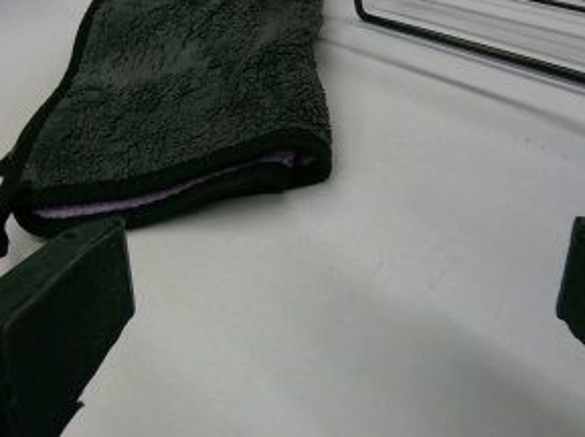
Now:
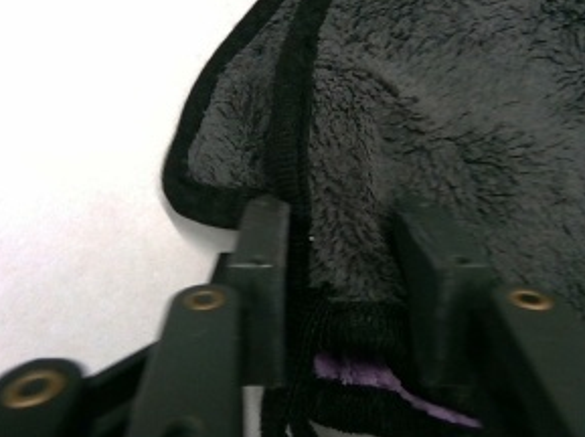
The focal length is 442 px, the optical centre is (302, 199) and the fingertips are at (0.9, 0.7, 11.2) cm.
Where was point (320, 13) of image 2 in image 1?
[77, 68]
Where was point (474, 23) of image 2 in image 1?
[156, 39]
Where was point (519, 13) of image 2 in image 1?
[183, 25]
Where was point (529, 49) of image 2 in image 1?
[185, 38]
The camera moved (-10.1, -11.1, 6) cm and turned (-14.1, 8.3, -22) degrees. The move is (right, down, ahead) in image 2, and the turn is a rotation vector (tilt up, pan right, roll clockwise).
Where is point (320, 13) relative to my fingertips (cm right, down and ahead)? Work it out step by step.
Same point in image 1: (77, 68)
Lens distortion: small
With the camera's turn undone = (77, 68) rotated by (14.1, -8.3, 22) degrees = (57, -191)
Disparity in x = 57 - 320 = -263 px
Pixels from centre = 57 - 302 = -245 px
Depth = (focal length · move right - pixels from centre · move ahead) / disparity = (442 · (-10.1) - (-245) · 6) / (-263) = (-4464.2 - (-1470)) / (-263) = -2994.2 / (-263) = 11.4 cm
Right of the camera = (x - centre x) · depth / focal length = (320 - 302) · 11.4 / 442 = 0.5 cm
Down from the camera = (y - centre y) · depth / focal length = (13 - 199) · 11.4 / 442 = -4.8 cm
Offset = (right, down, depth) - fingertips = (0.5, -4.8, 11.4) - (0.9, 0.7, 11.2) = (-0.4, -5.5, 0.2) cm
Is that point where the fingertips would close? no
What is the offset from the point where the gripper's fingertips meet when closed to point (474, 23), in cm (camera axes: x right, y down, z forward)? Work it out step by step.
Same point in image 1: (156, 39)
Lens distortion: small
With the camera's turn undone = (156, 39) rotated by (14.1, -8.3, 22) degrees = (164, -180)
Disparity in x = 164 - 474 = -310 px
Pixels from centre = 164 - 302 = -138 px
Depth = (focal length · move right - pixels from centre · move ahead) / disparity = (442 · (-10.1) - (-138) · 6) / (-310) = (-4464.2 - (-828)) / (-310) = -3636.2 / (-310) = 11.7 cm
Right of the camera = (x - centre x) · depth / focal length = (474 - 302) · 11.7 / 442 = 4.6 cm
Down from the camera = (y - centre y) · depth / focal length = (23 - 199) · 11.7 / 442 = -4.7 cm
Offset = (right, down, depth) - fingertips = (4.6, -4.7, 11.7) - (0.9, 0.7, 11.2) = (3.7, -5.4, 0.5) cm
Is that point where the fingertips would close? no
